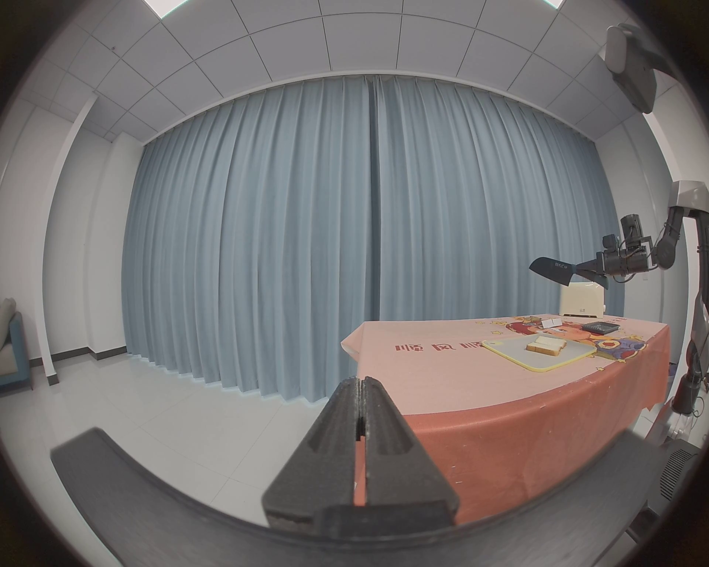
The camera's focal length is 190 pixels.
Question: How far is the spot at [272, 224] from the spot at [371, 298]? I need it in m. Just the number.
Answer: 0.883

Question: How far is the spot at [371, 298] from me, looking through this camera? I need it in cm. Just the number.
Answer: 123.7

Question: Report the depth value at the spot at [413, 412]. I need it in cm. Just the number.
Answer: 19.5

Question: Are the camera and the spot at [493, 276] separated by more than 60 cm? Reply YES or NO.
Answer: YES.

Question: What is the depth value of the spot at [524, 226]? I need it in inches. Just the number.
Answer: 45.6

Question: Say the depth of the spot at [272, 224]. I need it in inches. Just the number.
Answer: 51.5

